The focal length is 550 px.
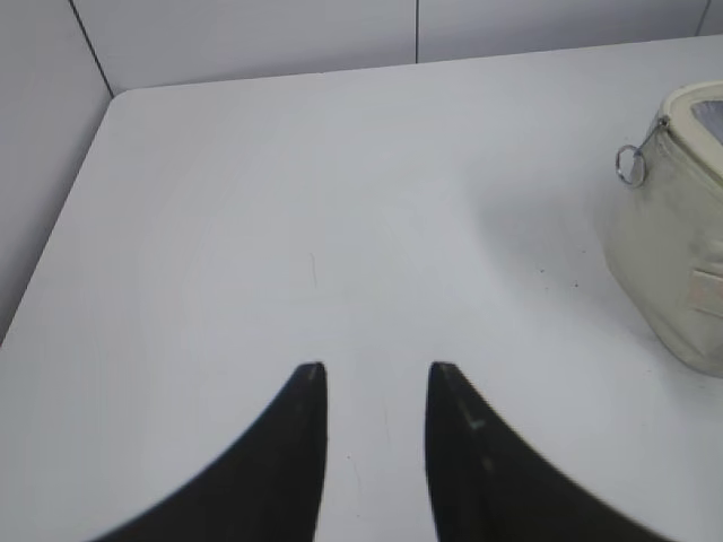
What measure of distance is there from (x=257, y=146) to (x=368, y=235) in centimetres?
19.0

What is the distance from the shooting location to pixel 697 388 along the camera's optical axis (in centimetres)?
37.9

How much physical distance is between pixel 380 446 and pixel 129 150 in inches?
17.30

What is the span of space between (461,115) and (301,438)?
57.8 centimetres

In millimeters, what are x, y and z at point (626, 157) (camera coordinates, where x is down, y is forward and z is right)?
(-93, 550, 260)

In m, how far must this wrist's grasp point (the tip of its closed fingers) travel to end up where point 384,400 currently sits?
0.276

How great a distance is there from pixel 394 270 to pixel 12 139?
0.371 metres

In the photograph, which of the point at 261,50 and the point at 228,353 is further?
the point at 261,50

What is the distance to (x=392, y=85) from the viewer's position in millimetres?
675

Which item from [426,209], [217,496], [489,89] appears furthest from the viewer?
[489,89]

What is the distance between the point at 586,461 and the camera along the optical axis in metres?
0.350

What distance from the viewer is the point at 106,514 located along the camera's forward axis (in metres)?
0.347

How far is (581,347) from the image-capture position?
1.335 feet

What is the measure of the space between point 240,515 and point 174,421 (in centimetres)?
35.2

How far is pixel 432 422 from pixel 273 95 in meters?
0.625

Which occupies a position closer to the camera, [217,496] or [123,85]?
[217,496]

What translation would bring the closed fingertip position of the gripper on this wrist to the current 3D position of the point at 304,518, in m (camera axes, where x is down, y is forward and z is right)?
(0.009, -0.027, -0.012)

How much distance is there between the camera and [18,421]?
39.5 cm

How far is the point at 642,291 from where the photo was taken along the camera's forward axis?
1.352ft

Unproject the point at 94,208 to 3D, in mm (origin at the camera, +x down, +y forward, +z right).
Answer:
(-44, 552, -263)

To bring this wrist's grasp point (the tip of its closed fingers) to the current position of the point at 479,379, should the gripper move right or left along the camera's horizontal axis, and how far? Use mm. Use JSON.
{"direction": "right", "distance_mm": 81}

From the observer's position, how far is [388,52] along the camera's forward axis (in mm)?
730

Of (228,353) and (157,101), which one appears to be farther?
(157,101)

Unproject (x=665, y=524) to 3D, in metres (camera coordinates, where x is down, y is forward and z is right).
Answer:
(0.157, 0.322, 0.175)

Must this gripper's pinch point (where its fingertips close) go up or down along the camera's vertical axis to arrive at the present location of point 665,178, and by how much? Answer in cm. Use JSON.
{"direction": "up", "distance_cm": 8.2}

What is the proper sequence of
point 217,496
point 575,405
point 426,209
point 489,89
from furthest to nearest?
1. point 489,89
2. point 426,209
3. point 575,405
4. point 217,496

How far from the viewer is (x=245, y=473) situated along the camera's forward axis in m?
0.076
